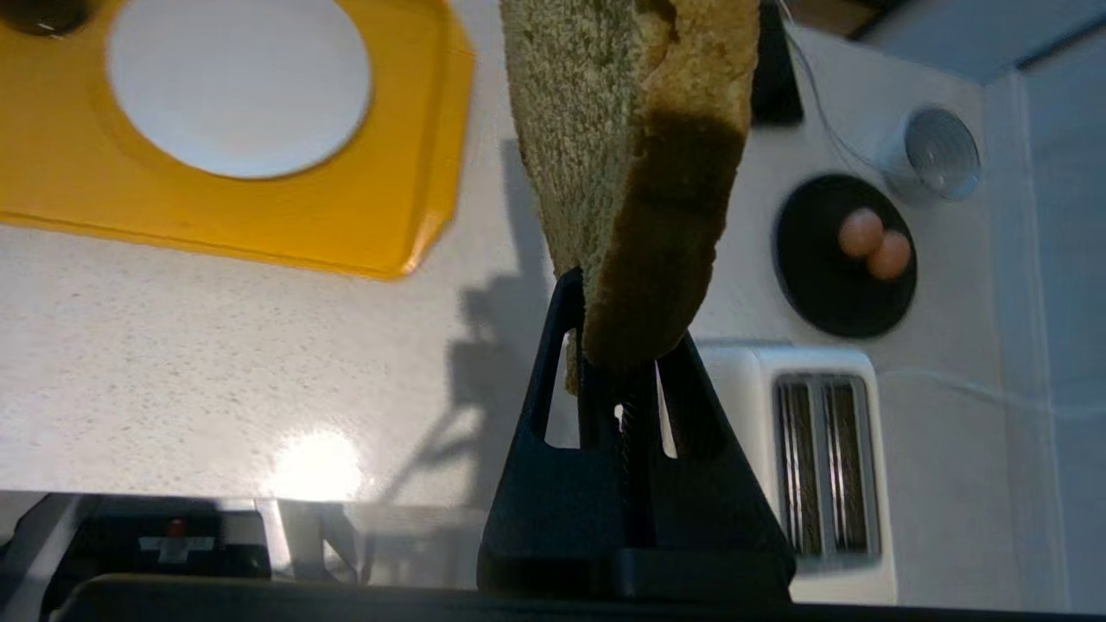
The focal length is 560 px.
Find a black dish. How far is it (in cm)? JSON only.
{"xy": [812, 284], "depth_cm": 59.1}
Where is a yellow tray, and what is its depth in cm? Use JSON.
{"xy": [258, 216], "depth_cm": 47.2}
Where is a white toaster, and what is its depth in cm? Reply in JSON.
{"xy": [821, 458], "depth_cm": 42.3}
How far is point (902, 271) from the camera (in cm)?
59.8
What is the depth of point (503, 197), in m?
0.54
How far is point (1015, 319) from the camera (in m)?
0.69
